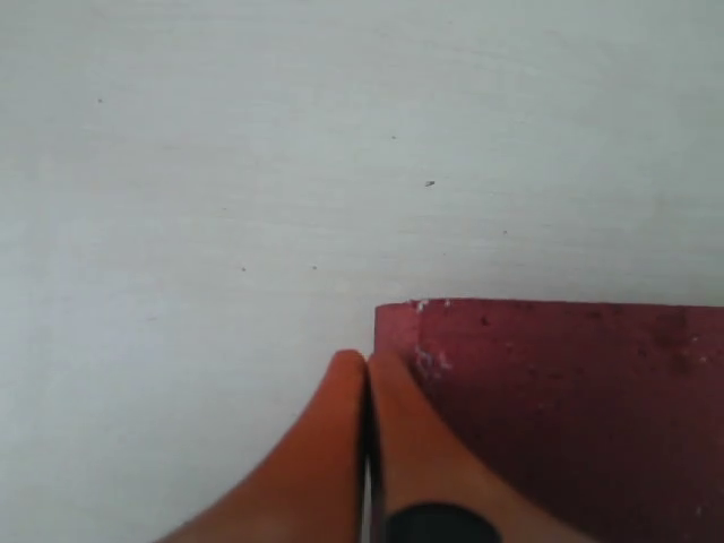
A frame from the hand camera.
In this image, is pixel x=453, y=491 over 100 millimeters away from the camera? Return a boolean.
false

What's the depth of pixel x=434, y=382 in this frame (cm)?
10.9 centimeters

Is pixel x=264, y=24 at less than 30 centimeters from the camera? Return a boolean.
true

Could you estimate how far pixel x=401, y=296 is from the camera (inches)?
6.7 inches

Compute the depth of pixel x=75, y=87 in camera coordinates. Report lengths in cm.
16.3 centimeters

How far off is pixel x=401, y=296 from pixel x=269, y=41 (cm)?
9.0 centimeters

